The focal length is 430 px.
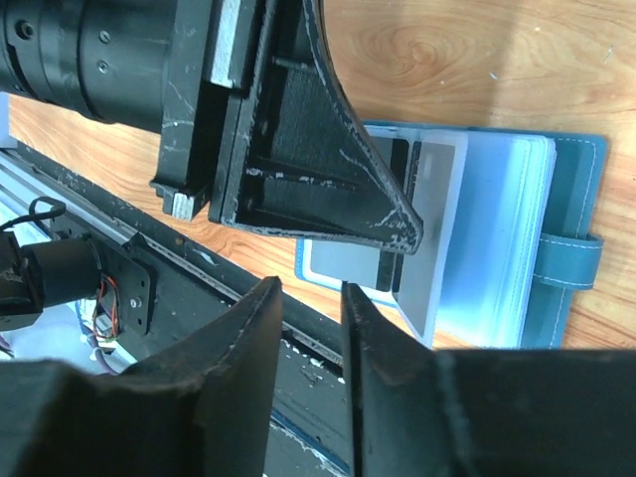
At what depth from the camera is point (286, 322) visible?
1.031ft

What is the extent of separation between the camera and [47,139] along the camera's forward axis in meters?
0.49

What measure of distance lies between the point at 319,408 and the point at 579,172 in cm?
21.9

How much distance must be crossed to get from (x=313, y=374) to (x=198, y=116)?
21.2 centimetres

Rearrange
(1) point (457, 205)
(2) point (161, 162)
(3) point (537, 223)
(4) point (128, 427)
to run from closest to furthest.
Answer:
(4) point (128, 427) → (2) point (161, 162) → (3) point (537, 223) → (1) point (457, 205)

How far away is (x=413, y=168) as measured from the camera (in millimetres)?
216

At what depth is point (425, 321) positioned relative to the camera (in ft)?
0.62

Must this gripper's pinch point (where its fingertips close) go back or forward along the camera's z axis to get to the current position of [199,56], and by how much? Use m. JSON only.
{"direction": "back", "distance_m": 0.023}

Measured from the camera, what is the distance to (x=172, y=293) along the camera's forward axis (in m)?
0.38

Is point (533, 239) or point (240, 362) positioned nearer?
point (240, 362)

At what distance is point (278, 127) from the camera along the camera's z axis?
15.8 cm

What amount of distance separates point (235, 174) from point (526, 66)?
0.461ft

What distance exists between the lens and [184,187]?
0.467 feet

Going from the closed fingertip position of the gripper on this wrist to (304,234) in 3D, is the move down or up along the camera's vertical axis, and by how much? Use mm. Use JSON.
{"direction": "up", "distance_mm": 19}

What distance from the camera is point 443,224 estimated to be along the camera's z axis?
19.2cm

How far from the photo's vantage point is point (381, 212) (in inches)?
6.83

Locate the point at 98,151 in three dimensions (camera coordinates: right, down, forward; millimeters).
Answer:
(-217, -86, 426)

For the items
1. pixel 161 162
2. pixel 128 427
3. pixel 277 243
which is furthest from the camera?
pixel 277 243

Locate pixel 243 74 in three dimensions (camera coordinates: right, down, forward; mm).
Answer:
(-23, -51, 131)

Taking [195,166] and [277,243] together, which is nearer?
[195,166]

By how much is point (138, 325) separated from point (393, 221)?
32.6cm

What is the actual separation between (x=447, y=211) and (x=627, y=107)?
8.2cm

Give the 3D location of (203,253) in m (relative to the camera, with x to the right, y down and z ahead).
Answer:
(-0.096, 0.013, 0.359)

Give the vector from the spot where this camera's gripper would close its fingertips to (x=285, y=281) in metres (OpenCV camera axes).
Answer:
(-0.019, 0.013, 0.148)

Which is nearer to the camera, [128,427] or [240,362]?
[128,427]

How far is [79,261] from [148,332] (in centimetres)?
9.5

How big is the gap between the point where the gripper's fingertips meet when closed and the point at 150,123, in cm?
8.2
